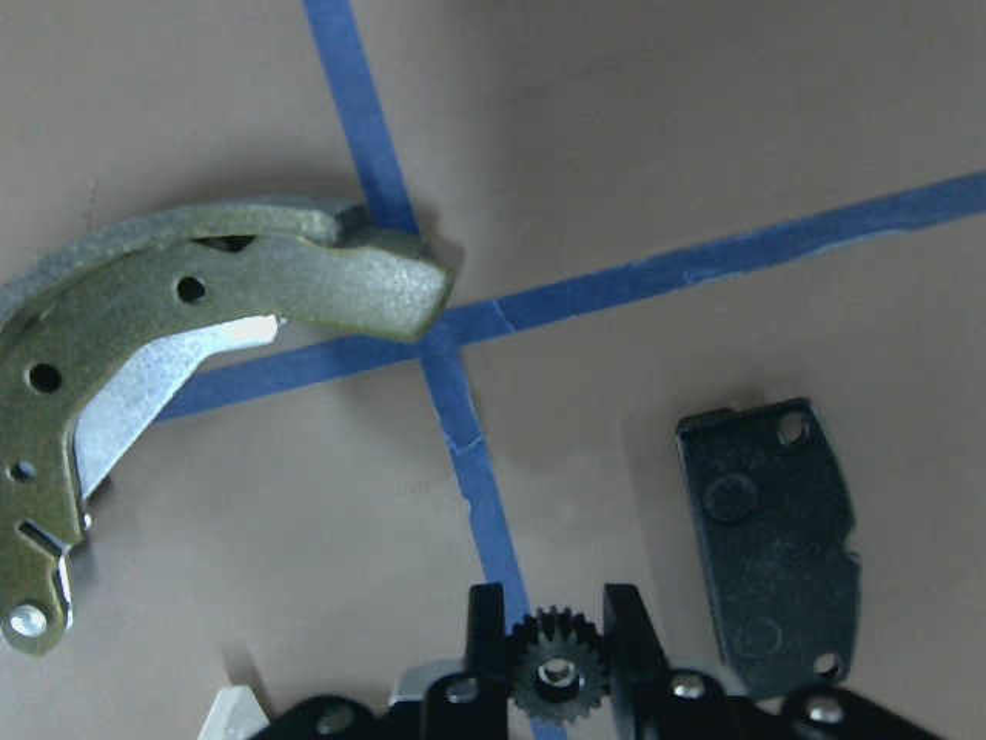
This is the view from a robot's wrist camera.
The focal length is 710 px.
Determine the lateral and vertical displacement of the end effector required to align it with the olive-green curved brake shoe at 114,319 in the tool frame. -> left: 9.8 cm; up: 6.9 cm
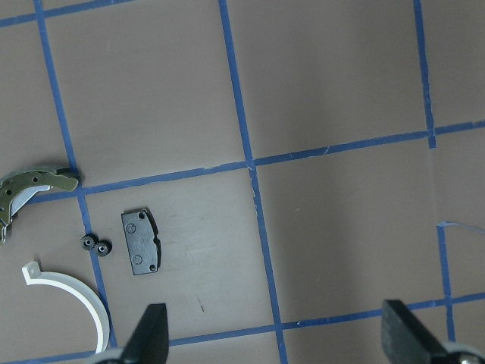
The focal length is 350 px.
Determine the lateral and vertical displacement of the end effector required to align it with the olive-green curved brake shoe at 19,186 in the tool frame. -> left: 31.6 cm; up: 1.9 cm
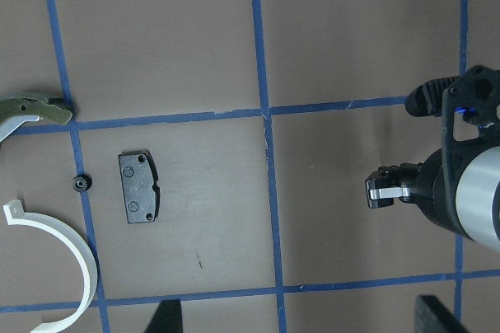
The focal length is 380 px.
Determine the lateral and vertical displacement of the end effector required to align it with the small black bearing gear at 81,183 in the tool frame. -> left: 24.7 cm; up: 0.3 cm
